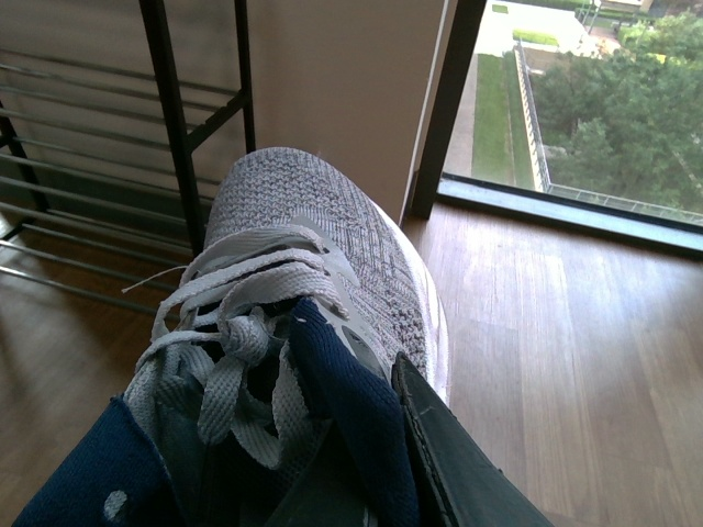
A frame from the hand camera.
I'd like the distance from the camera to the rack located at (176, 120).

49.3 centimeters

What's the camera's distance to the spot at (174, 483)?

8.6 centimeters

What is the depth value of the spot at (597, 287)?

98.5 centimeters

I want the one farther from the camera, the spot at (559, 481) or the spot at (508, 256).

The spot at (508, 256)

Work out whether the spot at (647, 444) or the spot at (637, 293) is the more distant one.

The spot at (637, 293)

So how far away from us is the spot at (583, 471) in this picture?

65.1 centimeters

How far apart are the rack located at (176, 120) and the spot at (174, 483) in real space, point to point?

48.6 centimeters

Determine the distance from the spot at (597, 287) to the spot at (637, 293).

9.3 centimeters

